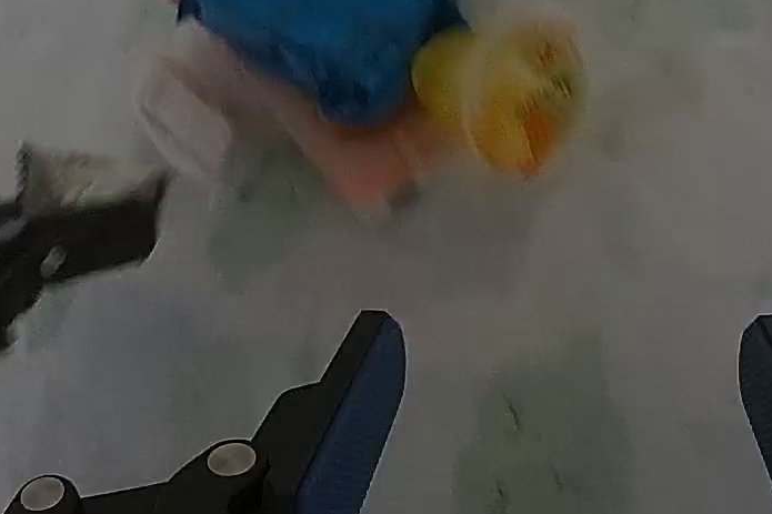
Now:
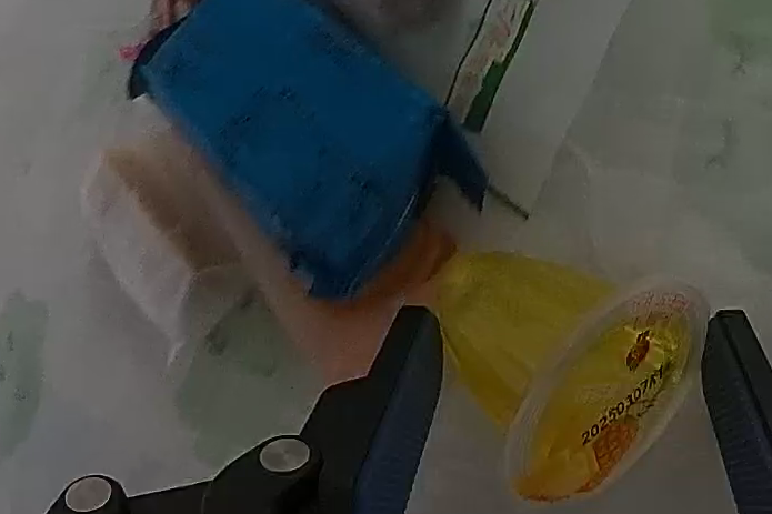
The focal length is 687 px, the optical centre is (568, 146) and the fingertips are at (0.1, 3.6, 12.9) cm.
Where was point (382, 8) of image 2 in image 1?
out of view
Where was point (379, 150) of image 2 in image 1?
[392, 14]
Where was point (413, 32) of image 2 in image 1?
out of view
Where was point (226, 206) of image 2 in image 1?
[264, 80]
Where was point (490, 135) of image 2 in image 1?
[465, 0]
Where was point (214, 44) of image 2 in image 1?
out of view
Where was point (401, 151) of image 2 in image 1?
[408, 14]
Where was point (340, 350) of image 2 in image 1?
[357, 173]
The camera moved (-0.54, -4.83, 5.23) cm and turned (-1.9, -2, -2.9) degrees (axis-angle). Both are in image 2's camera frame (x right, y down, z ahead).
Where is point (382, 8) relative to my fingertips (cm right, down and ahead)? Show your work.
In image 1: out of view, so can't triangulate
Depth by eye ≈ 15.0 cm
Right of the camera ≈ -4.2 cm
Down from the camera ≈ -3.1 cm
Offset = (right, down, depth) − fingertips = (-4.2, -3.1, 15.0) − (0.1, 3.6, 12.9) = (-4.3, -6.7, 2.1) cm
Between the fingers? no
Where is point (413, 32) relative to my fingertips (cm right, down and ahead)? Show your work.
In image 1: out of view, so can't triangulate
Depth by eye ≈ 15.0 cm
Right of the camera ≈ -3.5 cm
Down from the camera ≈ -2.6 cm
Offset = (right, down, depth) − fingertips = (-3.5, -2.6, 15.0) − (0.1, 3.6, 12.9) = (-3.6, -6.2, 2.1) cm
Between the fingers? no
